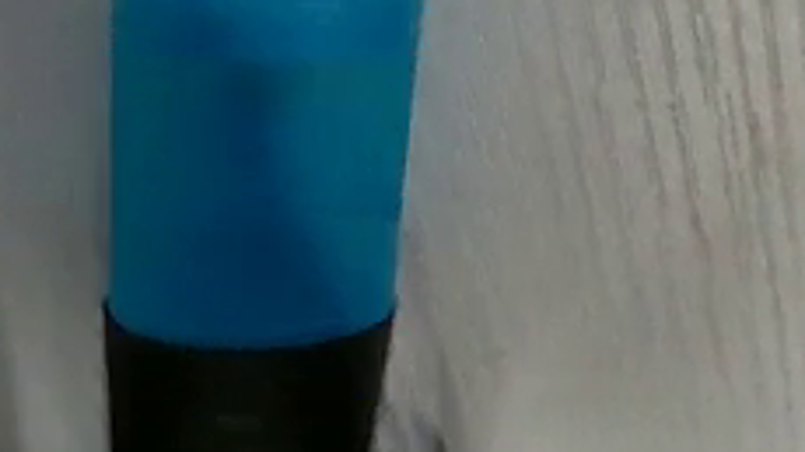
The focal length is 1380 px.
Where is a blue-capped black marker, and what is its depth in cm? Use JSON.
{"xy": [264, 54], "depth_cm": 11.2}
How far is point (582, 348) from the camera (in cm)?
14.3
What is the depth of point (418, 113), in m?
0.128
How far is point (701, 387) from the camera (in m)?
0.146
